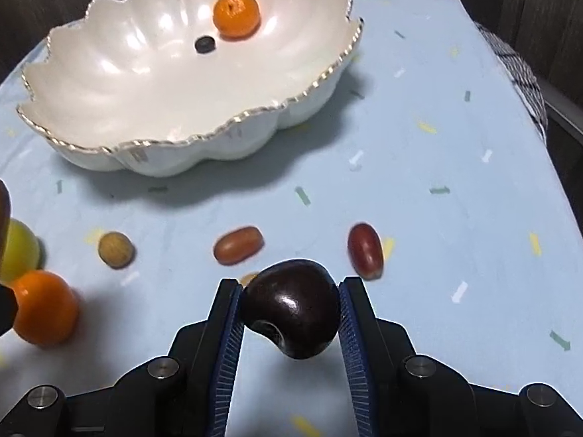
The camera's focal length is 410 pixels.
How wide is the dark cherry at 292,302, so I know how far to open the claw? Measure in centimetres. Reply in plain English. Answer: The dark cherry at 292,302 measures 3 cm across.
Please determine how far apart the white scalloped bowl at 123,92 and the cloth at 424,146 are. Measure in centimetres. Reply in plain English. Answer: A straight line from the white scalloped bowl at 123,92 to the cloth at 424,146 would be 27 cm long.
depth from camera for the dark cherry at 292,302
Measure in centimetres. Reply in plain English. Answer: The dark cherry at 292,302 sits 11 cm from the camera.
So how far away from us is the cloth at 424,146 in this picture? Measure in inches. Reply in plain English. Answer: The cloth at 424,146 appears at a camera distance of 11 in.
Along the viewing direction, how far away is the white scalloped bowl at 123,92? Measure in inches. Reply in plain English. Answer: The white scalloped bowl at 123,92 sits 14 in from the camera.
